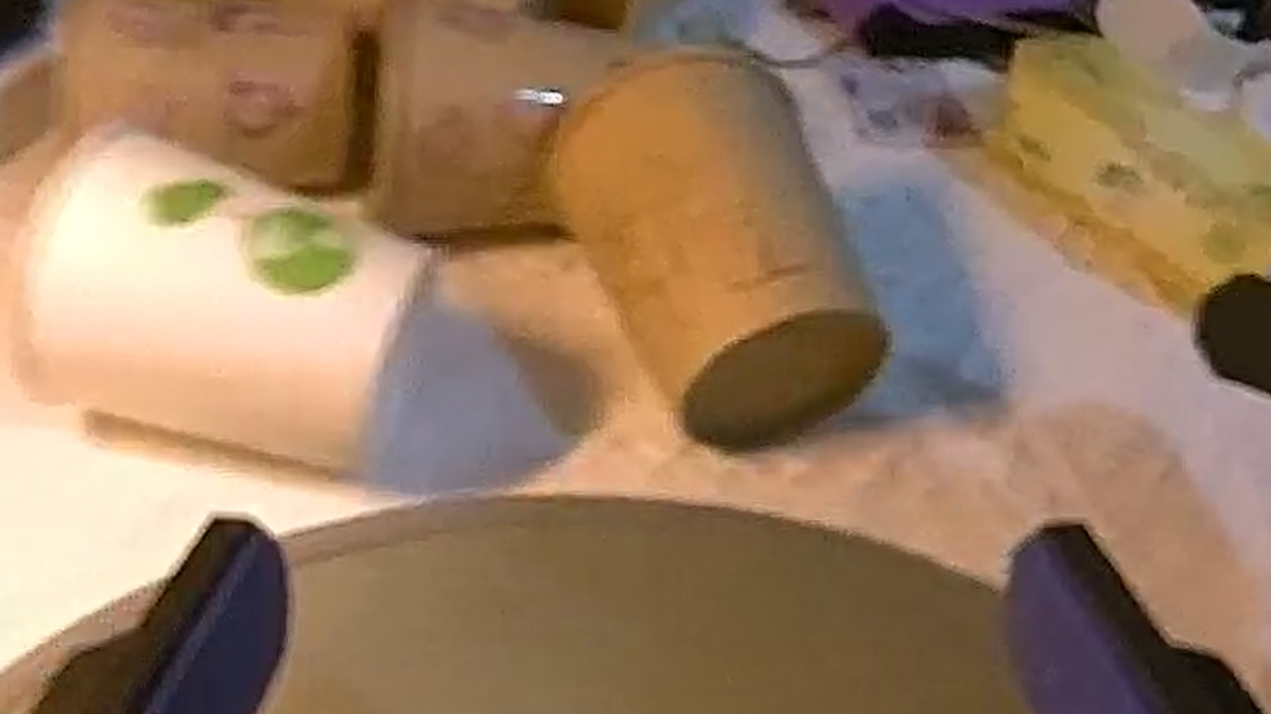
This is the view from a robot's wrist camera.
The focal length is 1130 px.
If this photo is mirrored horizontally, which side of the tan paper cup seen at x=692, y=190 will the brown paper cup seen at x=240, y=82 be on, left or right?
right
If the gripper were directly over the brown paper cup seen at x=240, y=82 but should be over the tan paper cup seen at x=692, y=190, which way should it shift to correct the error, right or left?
right
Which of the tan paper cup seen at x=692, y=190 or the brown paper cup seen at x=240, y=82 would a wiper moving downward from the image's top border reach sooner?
the brown paper cup
